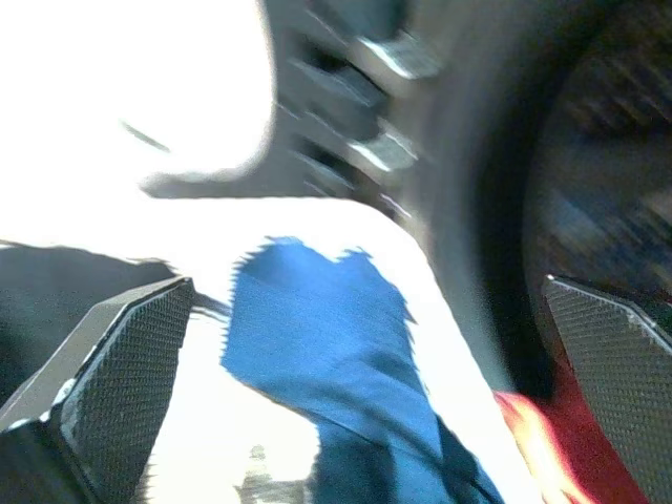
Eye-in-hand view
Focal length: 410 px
Query: which of the point at (x=528, y=79) and the point at (x=91, y=370) does the camera see from farther away
Answer in JSON.
Result: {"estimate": "point at (x=528, y=79)"}
Query: How far back from the lens is the point at (x=85, y=415) in centimeters? Answer in JSON.
Result: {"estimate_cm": 6.3}
Query: Is it the case that the point at (x=333, y=71) is closer to the camera than the point at (x=666, y=474)? Answer in JSON.
Result: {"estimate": false}
Query: Determine the distance from the point at (x=528, y=79) to the point at (x=333, y=71). Give it in centimeters. Answer in JSON.
Result: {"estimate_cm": 8.8}
Query: Please give distance of the point at (x=492, y=131) from the point at (x=91, y=370). Give it in centimeters. Answer in JSON.
Result: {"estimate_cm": 16.6}
Query: Of the point at (x=117, y=452) and the point at (x=492, y=131), which one is farther from the camera? Answer in JSON.
Result: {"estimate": "point at (x=492, y=131)"}
